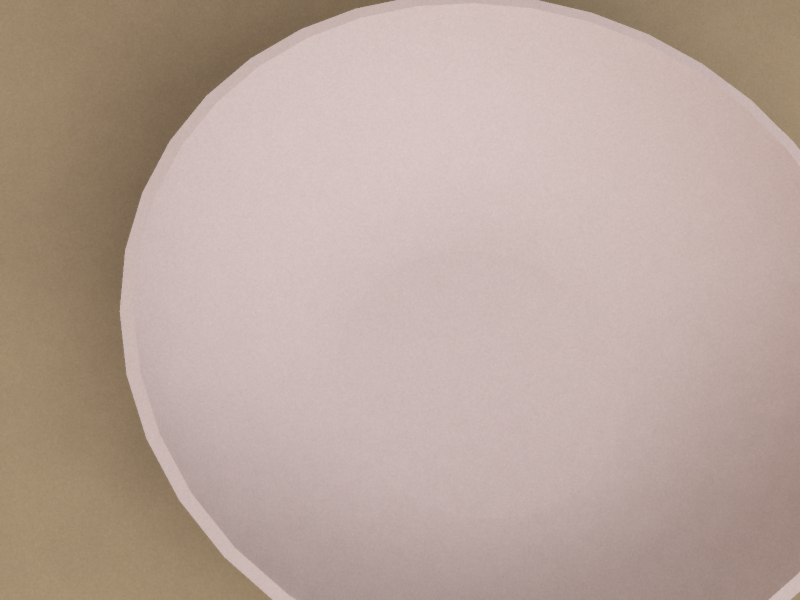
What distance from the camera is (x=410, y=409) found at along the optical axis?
1.337 feet

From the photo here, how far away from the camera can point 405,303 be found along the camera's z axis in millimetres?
421

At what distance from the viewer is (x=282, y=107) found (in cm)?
41.0

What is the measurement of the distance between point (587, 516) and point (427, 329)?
6.2 cm

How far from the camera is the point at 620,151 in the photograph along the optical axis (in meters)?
0.432

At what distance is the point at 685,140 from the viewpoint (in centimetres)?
42.6

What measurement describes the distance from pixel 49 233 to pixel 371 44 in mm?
95

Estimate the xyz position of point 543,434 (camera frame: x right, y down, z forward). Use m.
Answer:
(0.036, 0.033, 0.409)

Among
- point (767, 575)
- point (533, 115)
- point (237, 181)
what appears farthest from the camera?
point (533, 115)

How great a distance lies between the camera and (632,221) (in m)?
0.433

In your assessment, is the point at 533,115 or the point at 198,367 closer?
the point at 198,367

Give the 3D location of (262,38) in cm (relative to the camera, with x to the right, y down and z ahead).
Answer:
(-3.8, -7.3, 45.8)

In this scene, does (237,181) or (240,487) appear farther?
(237,181)

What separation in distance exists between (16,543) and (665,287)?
175 millimetres

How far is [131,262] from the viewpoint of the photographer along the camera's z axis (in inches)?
14.57

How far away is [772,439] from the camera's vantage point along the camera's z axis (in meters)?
0.399

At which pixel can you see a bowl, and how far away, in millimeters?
[476, 314], 422 millimeters

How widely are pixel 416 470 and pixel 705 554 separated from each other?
0.071m
